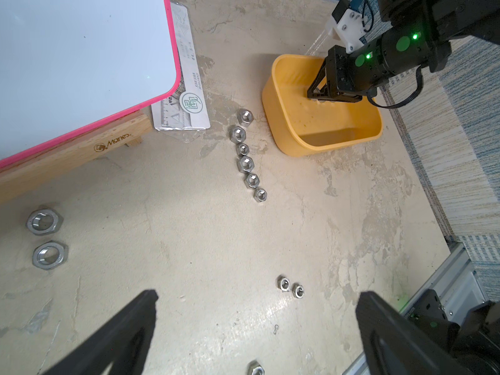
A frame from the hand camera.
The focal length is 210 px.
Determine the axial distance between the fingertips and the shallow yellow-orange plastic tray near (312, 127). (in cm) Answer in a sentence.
Projected onto the approach axis, the distance from the fingertips to the shallow yellow-orange plastic tray near (312, 127) comes to 35.6 cm.
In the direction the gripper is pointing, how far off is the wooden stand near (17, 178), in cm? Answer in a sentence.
Moving straight along its axis, the tool tip reaches the level of the wooden stand near (17, 178) after 9.3 cm.
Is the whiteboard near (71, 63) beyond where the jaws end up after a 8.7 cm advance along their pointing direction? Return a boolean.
True
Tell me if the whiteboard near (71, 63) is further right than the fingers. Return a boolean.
False
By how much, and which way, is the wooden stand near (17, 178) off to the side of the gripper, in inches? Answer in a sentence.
The lateral shift required before the jaws line up with the wooden stand near (17, 178) is 7.9 in left.
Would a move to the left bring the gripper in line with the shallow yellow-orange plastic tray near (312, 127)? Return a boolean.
False
